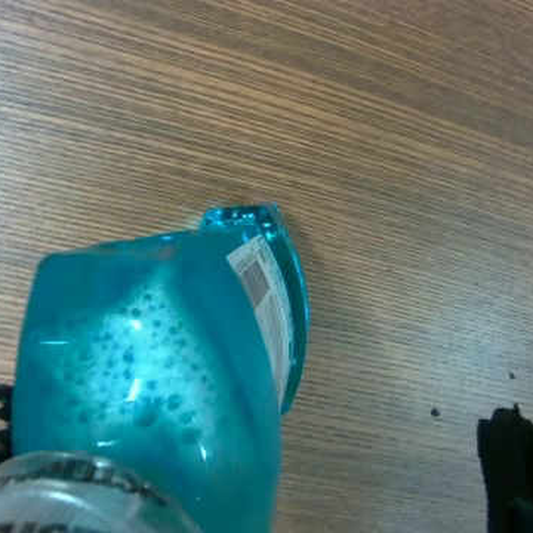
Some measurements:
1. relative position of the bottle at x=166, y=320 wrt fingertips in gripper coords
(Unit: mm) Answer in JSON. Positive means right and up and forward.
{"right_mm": -18, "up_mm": 28, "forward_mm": -1}
